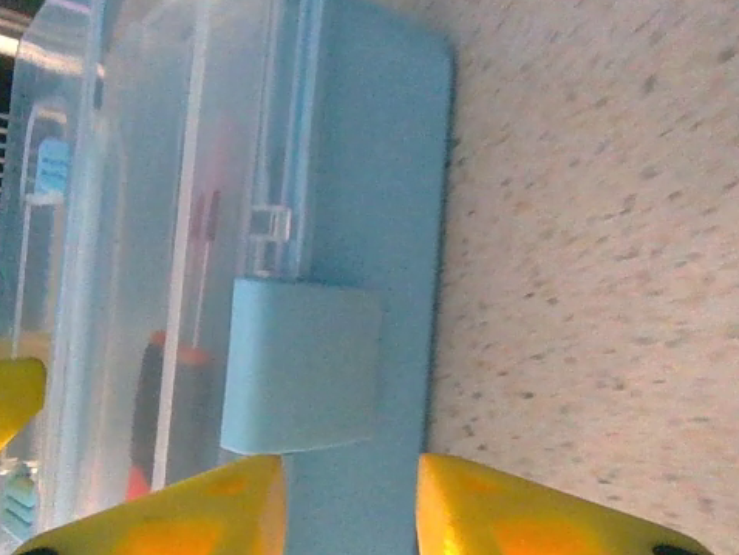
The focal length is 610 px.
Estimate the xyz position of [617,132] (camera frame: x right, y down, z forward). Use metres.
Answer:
(0.073, -0.043, 0.181)

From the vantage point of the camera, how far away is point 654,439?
167 mm

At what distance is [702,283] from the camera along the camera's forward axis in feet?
0.528

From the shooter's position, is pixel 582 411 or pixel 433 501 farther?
pixel 582 411

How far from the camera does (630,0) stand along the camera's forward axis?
0.181 meters

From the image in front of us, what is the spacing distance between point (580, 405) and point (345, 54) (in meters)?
0.128

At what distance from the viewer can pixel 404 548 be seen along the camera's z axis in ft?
0.682

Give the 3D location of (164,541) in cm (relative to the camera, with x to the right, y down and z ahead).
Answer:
(-2.4, 3.1, 7.1)

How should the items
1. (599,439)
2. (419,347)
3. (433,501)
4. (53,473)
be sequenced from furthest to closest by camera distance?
(419,347), (599,439), (53,473), (433,501)

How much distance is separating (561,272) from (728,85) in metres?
0.067

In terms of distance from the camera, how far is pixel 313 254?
0.173m

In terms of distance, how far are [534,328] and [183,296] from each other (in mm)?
110

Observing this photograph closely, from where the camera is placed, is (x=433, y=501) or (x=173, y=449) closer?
(x=433, y=501)

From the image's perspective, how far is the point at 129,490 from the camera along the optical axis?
0.162 m

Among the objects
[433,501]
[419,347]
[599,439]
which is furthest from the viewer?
[419,347]

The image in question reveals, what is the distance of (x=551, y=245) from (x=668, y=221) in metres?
0.036

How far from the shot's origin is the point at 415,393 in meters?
0.210

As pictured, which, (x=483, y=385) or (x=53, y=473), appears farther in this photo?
(x=483, y=385)

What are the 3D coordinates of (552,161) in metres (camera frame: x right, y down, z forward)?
(0.059, -0.037, 0.197)

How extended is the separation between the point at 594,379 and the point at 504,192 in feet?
0.225

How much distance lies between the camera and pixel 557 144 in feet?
0.642

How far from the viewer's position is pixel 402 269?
20.3 centimetres

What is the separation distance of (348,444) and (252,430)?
37 mm
